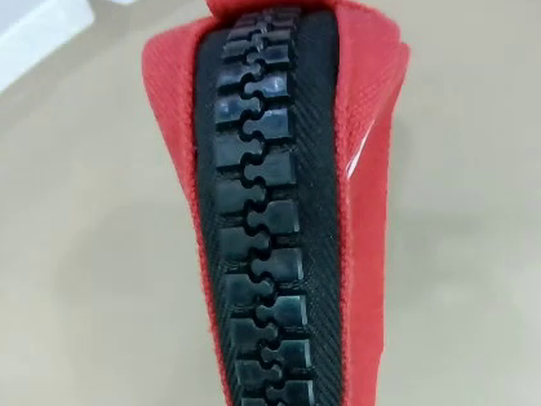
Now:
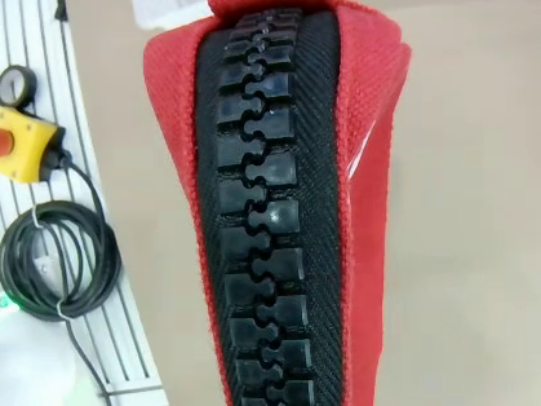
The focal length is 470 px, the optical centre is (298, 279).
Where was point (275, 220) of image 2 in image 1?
moved
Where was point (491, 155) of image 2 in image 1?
hidden
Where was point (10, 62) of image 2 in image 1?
out of view
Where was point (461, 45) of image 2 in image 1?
hidden
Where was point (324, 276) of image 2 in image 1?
on the gripper
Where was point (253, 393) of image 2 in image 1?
on the gripper
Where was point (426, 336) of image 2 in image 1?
out of view
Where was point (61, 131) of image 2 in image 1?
out of view
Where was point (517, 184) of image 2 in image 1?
hidden
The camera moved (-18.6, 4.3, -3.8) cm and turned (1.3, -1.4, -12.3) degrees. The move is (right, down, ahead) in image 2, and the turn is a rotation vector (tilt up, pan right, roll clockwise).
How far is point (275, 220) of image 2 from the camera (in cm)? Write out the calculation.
Same point in image 1: it moved, so can't triangulate
Estimated depth ~ 6.9 cm
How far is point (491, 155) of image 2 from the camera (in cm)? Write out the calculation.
Same point in image 1: hidden, so can't triangulate
Estimated depth ~ 33.7 cm
